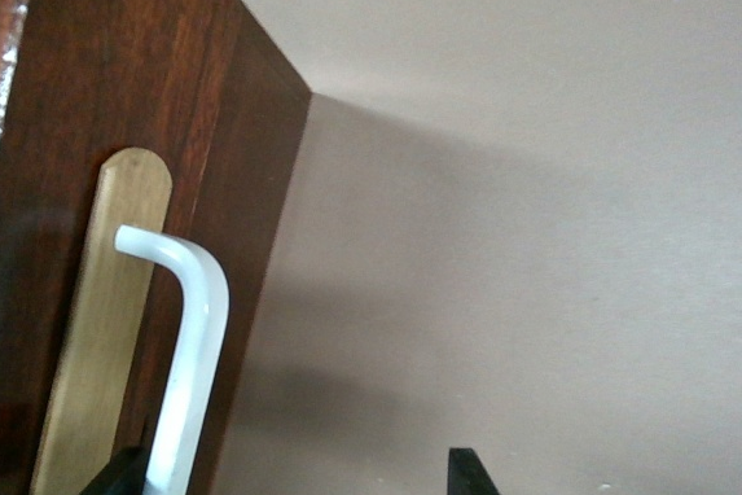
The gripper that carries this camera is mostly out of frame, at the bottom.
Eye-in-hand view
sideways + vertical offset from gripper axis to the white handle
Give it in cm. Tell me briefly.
Roughly 2.5 centimeters to the left and 6.9 centimeters up.
